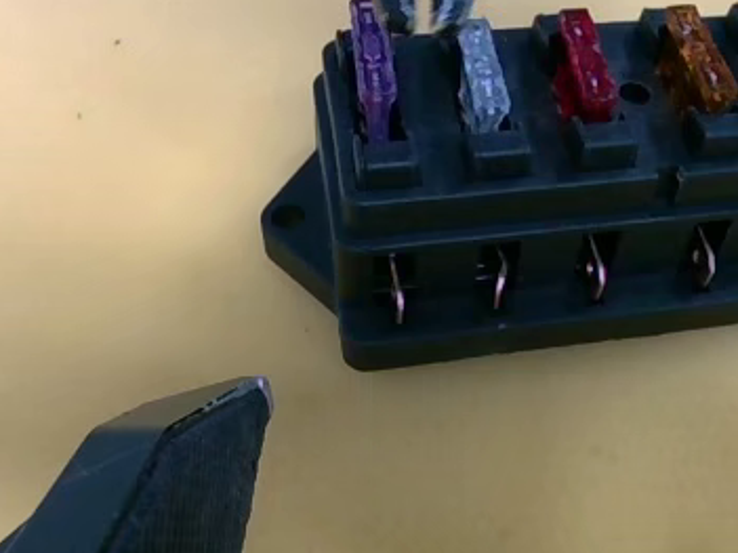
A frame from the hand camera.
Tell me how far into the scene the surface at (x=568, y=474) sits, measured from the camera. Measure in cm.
About 11.5cm.

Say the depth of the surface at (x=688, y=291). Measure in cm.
About 12.5cm.

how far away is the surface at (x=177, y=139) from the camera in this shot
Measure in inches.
About 6.2in.

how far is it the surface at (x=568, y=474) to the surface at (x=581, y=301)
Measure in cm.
About 2.6cm.

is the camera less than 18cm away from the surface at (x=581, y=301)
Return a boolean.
True

